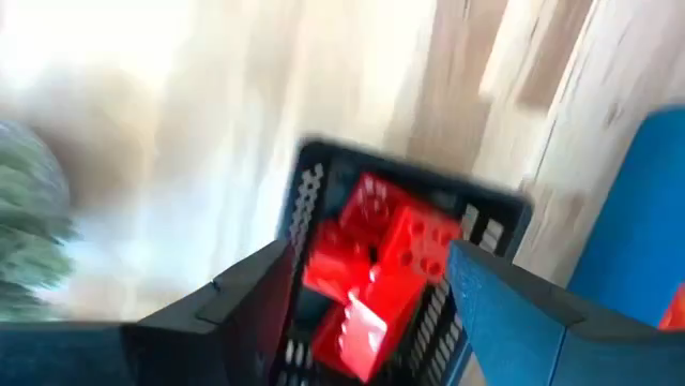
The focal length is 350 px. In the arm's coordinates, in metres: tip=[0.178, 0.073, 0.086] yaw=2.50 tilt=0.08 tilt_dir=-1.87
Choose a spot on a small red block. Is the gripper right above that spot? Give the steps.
Small red block: at (377, 198)
Spot straight below the gripper: (367, 187)
Gap right in the image: about 0.006 m
Gap up in the image: about -0.007 m
Image right, in the arm's axes = (cos(yaw), sin(yaw)) = (cos(2.50), sin(2.50)) = (-0.801, 0.598)
Image up, in the arm's axes = (-sin(yaw), cos(yaw)) = (-0.598, -0.801)
Move = gap right * image right + gap up * image up = 0.006 * (-0.801, 0.598) + (-0.007) * (-0.598, -0.801) = (-0.001, 0.009) m
Target = tip + move = (0.178, 0.073) + (-0.001, 0.009) = (0.177, 0.082) m
Distance to move = sqrt((-0.001)^2 + 0.009^2) = 0.009 m
Lined up (within 0.02 m)? 0.009 < 0.02, so yes
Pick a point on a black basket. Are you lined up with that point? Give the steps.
Black basket: at (490, 210)
Spot straight below the gripper: (367, 187)
Gap right in the image: about 0.065 m
Gap up in the image: about -0.009 m
Image right, in the arm's axes = (cos(yaw), sin(yaw)) = (cos(2.50), sin(2.50)) = (-0.801, 0.598)
Image up, in the arm's axes = (-sin(yaw), cos(yaw)) = (-0.598, -0.801)
Move = gap right * image right + gap up * image up = 0.065 * (-0.801, 0.598) + (-0.009) * (-0.598, -0.801) = (-0.047, 0.046) m
Target = tip + move = (0.178, 0.073) + (-0.047, 0.046) = (0.131, 0.119) m
Distance to move = sqrt((-0.047)^2 + 0.046^2) = 0.066 m
Lined up (within 0.02 m)? 0.066 >= 0.02, so no
